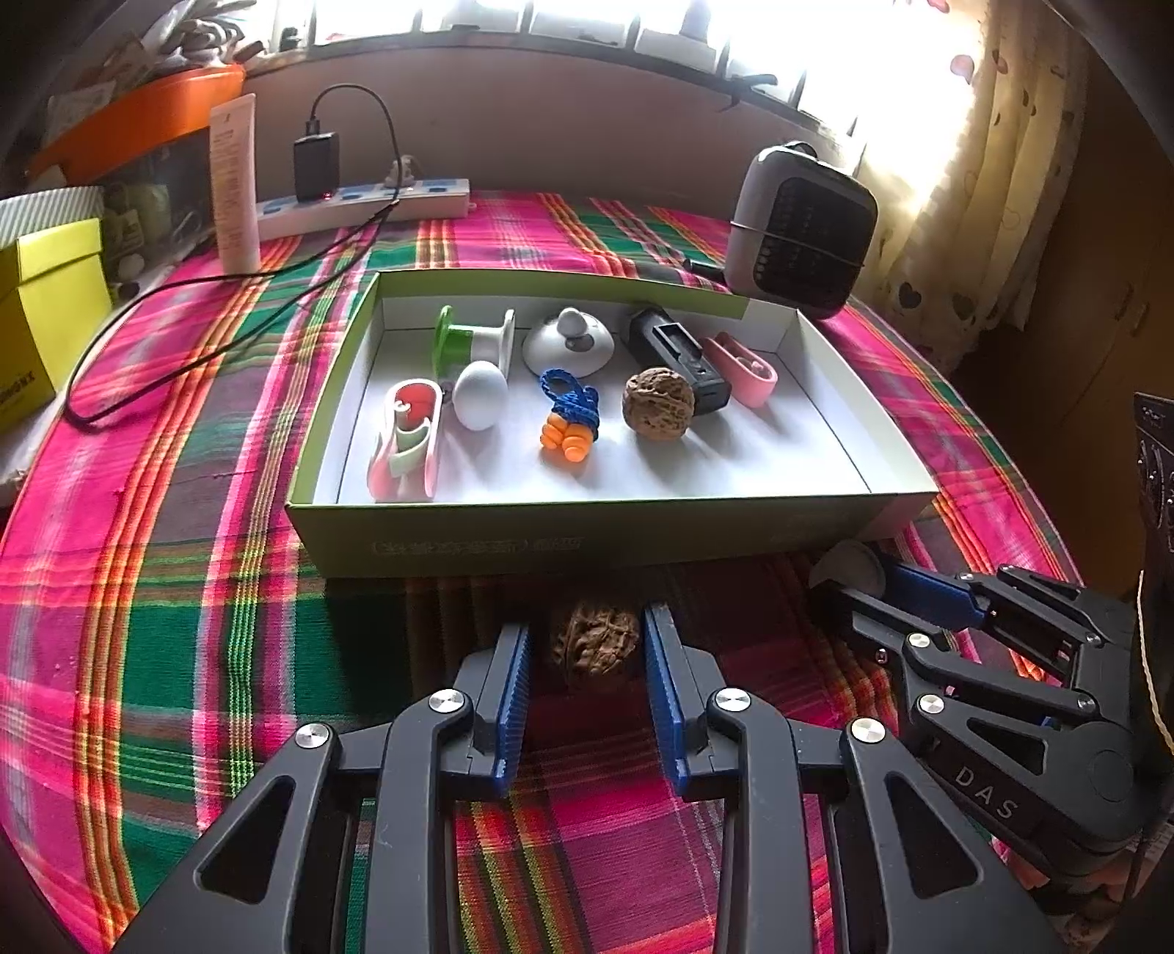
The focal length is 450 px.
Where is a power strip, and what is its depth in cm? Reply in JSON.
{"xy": [430, 197], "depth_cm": 32.0}
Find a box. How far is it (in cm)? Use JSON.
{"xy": [813, 468], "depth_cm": 19.9}
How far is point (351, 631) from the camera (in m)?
0.12
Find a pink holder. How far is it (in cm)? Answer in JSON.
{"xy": [748, 372], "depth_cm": 21.0}
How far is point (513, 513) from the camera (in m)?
0.11
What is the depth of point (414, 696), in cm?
10.9
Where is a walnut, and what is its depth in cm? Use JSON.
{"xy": [658, 398], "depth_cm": 16.7}
